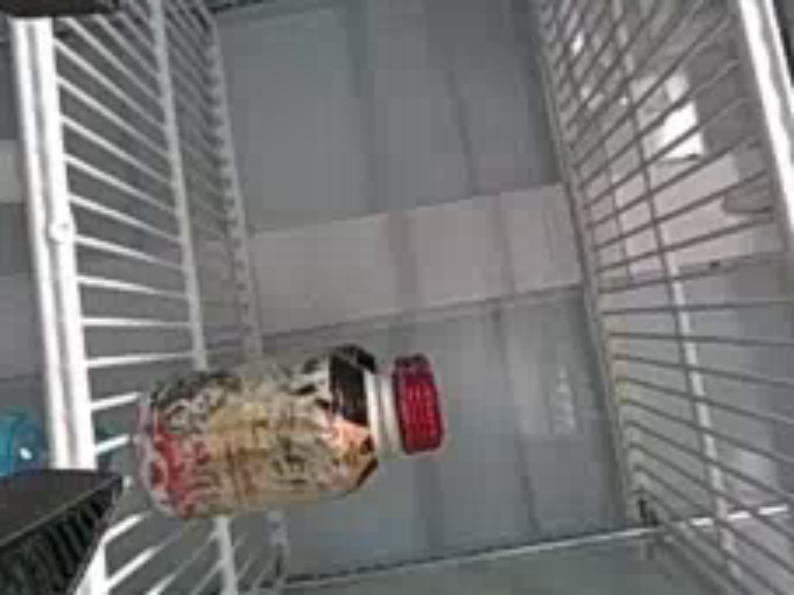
length the bottle at pixel column 267, row 435 please
I need it in centimeters. Leave out the unit.
Answer:
13.1
Would you mind estimating how wide the bottle at pixel column 267, row 435 is, in centimeters? Leave out the unit.
Answer:
6.2
So how far away from us is the bottle at pixel column 267, row 435 in this picture, in centimeters? Leave out the unit.
Answer:
32.4
